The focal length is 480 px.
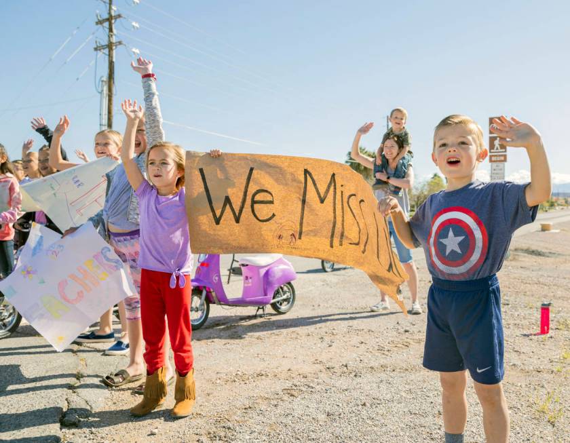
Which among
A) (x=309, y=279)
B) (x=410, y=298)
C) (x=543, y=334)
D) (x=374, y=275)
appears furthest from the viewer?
(x=309, y=279)

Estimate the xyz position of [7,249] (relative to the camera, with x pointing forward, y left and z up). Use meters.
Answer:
(5.59, 3.23, -0.32)

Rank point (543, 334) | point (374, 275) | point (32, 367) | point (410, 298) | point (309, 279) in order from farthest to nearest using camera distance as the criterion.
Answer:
1. point (309, 279)
2. point (410, 298)
3. point (543, 334)
4. point (32, 367)
5. point (374, 275)

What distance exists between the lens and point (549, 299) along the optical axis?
22.3 feet

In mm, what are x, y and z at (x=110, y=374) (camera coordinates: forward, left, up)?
(3738, 1357, -1190)

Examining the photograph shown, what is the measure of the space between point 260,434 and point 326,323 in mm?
2887

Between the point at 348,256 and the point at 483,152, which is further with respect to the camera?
the point at 348,256

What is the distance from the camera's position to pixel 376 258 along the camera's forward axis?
3.40 m

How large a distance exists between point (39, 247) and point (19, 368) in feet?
3.43

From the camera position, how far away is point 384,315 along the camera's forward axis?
605 cm

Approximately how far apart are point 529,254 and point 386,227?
1135 centimetres

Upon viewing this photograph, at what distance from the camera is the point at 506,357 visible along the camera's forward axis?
4285 millimetres

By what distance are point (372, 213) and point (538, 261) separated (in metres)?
9.92

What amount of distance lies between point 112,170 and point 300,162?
175cm

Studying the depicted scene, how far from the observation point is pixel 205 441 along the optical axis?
288cm

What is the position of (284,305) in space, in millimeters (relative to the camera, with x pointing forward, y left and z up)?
(6426, 5, -1127)

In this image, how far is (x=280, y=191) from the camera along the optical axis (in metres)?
3.48

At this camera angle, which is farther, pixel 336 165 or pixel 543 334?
pixel 543 334

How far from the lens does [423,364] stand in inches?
98.7

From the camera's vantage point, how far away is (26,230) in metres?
6.11

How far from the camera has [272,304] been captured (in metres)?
6.25

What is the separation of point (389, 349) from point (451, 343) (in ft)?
7.48

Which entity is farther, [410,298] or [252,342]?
[410,298]
